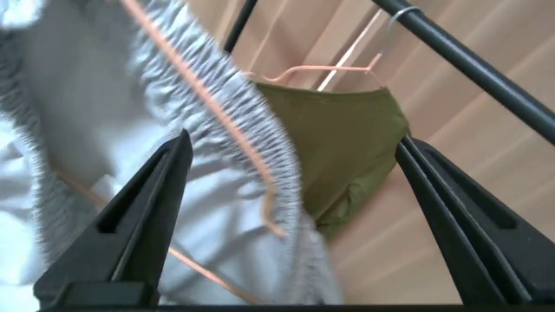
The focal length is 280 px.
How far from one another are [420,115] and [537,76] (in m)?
0.169

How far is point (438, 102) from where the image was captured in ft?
1.646

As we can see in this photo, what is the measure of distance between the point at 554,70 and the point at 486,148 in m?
0.143

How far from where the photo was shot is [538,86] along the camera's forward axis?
41.9 centimetres

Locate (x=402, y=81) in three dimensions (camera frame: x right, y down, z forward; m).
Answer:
(0.238, -0.139, 0.522)

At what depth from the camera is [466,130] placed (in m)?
0.494

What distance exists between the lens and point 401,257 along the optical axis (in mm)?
676

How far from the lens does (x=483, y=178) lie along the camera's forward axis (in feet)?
1.665

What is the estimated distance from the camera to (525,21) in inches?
15.83

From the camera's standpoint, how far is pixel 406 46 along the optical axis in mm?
498

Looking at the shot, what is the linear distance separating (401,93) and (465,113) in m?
0.111

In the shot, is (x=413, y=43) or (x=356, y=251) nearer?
(x=413, y=43)

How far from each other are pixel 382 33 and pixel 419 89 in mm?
123

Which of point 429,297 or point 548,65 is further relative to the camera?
point 429,297

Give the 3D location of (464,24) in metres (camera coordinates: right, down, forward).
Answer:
(0.301, -0.209, 0.441)

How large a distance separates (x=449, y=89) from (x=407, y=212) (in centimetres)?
27.8

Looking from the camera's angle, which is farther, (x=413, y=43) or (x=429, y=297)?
(x=429, y=297)

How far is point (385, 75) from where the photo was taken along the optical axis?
53.6 centimetres

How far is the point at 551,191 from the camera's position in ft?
1.492

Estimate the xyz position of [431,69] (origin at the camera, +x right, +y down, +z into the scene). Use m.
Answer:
(0.274, -0.152, 0.488)

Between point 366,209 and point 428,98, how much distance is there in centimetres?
30.2
